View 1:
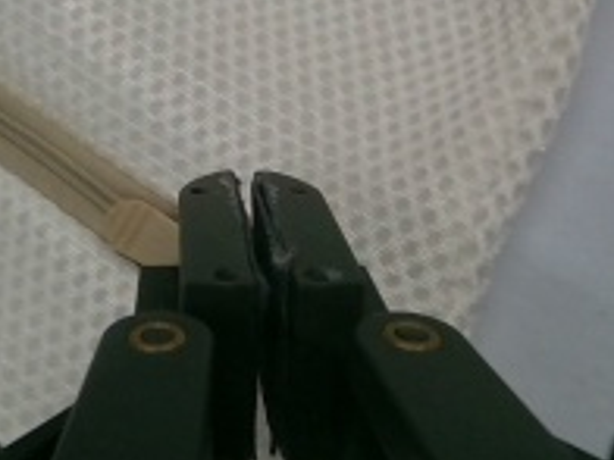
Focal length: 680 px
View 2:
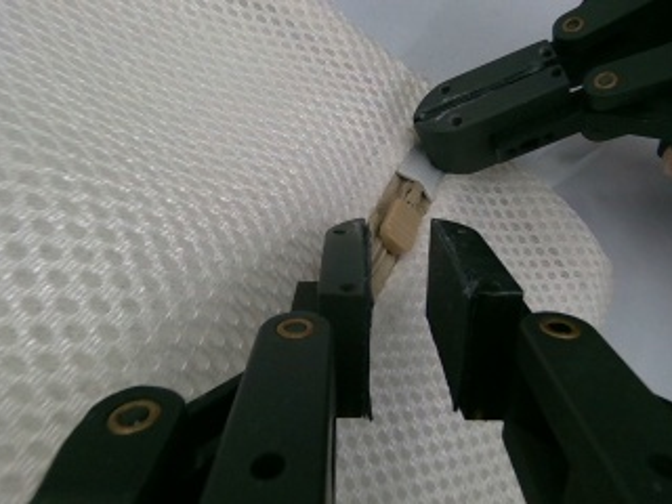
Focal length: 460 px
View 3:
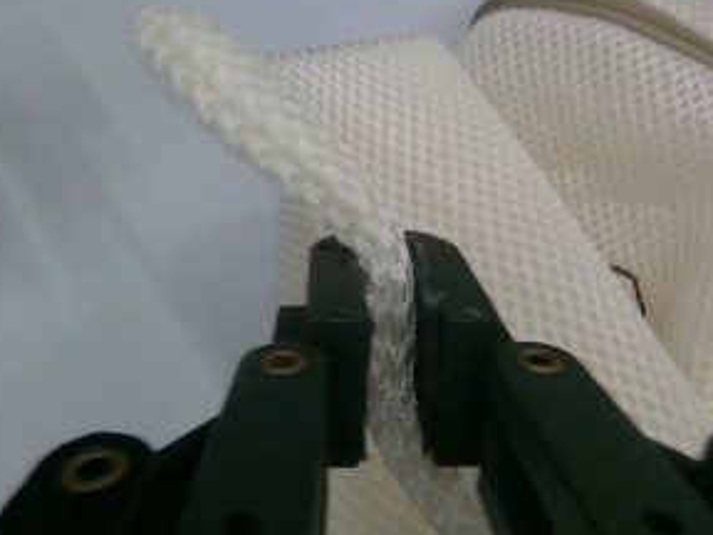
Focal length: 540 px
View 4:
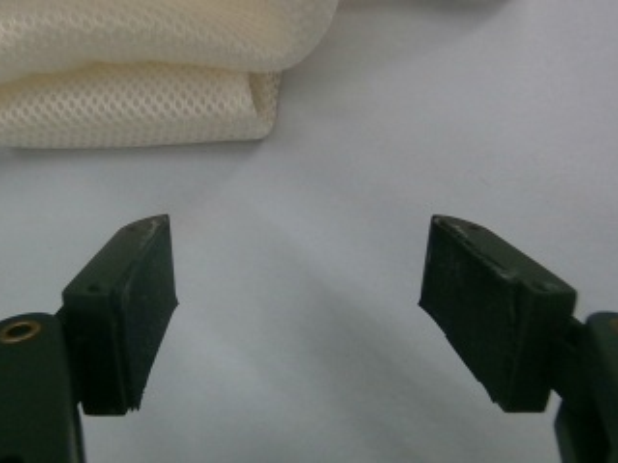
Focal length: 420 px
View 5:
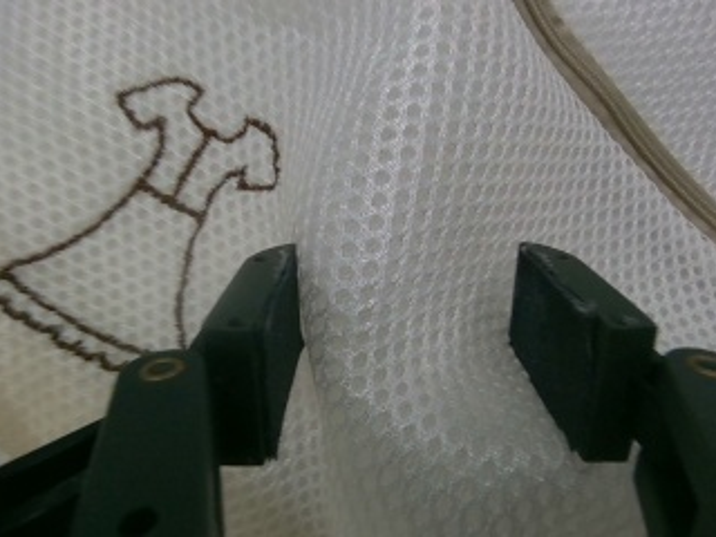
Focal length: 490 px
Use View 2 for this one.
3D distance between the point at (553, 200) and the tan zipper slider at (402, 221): 7 centimetres
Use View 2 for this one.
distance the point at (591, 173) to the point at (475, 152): 7 centimetres
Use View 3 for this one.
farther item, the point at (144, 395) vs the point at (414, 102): the point at (144, 395)
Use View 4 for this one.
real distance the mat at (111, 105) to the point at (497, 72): 17 centimetres
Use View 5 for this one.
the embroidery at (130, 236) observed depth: 15 centimetres
